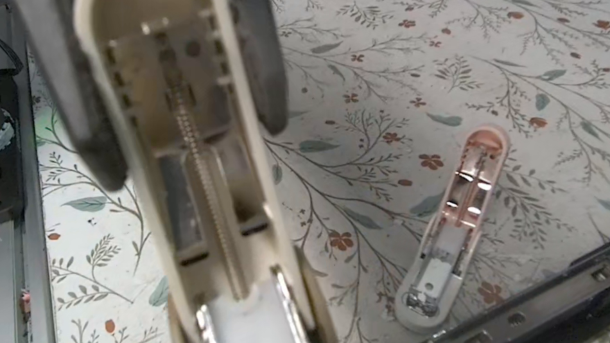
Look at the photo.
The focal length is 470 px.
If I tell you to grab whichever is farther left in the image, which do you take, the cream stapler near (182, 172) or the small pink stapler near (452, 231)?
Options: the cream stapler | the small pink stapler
the cream stapler

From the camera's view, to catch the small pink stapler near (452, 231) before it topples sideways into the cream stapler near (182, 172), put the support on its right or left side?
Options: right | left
left

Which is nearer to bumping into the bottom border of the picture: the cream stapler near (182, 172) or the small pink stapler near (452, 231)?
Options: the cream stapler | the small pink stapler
the small pink stapler

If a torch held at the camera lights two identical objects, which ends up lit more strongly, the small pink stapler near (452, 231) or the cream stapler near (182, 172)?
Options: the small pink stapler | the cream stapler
the cream stapler

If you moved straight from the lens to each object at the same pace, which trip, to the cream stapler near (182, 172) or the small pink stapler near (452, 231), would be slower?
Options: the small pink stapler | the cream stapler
the small pink stapler

